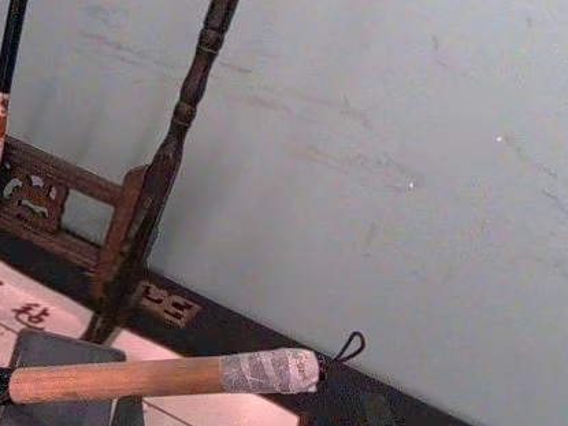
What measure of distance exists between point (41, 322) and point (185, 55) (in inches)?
8.41

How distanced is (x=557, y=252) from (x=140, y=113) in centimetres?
32.0

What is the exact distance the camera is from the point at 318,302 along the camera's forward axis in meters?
0.438

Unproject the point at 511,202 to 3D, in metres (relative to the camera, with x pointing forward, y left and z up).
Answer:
(0.389, -0.155, 0.007)

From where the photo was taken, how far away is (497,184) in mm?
387

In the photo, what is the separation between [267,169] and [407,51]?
4.94 inches

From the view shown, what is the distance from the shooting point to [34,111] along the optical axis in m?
0.430

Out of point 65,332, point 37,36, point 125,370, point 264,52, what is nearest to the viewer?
point 125,370

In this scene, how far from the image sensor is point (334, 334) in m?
0.443

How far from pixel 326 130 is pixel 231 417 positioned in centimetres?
20.7

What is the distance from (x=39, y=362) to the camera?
0.223 meters

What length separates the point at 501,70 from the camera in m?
0.365

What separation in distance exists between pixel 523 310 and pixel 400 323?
88 mm

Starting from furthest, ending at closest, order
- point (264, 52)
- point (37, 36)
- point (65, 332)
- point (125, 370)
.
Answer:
point (37, 36) → point (264, 52) → point (65, 332) → point (125, 370)

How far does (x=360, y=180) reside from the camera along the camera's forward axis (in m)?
0.402

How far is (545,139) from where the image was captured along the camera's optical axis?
0.373 metres

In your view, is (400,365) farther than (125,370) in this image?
Yes

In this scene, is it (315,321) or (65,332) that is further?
(315,321)

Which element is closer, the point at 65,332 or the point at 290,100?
the point at 65,332

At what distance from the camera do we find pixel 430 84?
37.5 cm

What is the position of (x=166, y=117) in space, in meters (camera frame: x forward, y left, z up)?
(0.412, 0.091, 0.074)

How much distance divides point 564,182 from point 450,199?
2.80 inches

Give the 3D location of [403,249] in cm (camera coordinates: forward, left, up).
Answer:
(41.2, -8.8, -2.8)
